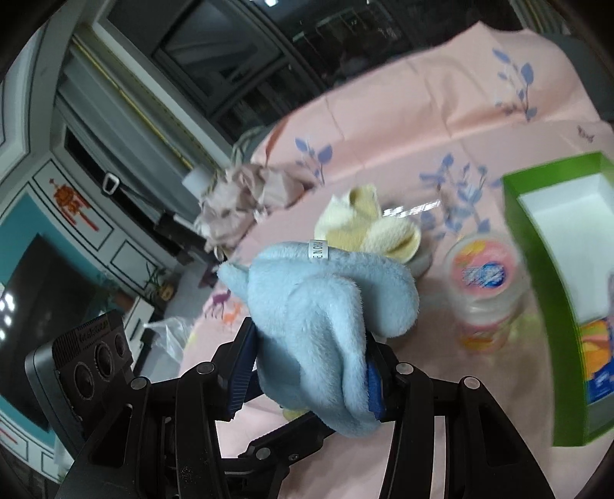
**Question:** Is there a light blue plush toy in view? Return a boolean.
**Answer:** True

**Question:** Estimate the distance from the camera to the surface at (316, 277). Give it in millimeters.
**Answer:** 90 millimeters.

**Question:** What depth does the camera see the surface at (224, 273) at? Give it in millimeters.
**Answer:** 114 millimeters.

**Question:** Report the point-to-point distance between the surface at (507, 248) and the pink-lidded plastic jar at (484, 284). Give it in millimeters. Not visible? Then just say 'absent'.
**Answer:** 33 millimeters.

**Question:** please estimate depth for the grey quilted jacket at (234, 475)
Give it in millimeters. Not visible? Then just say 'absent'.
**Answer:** absent

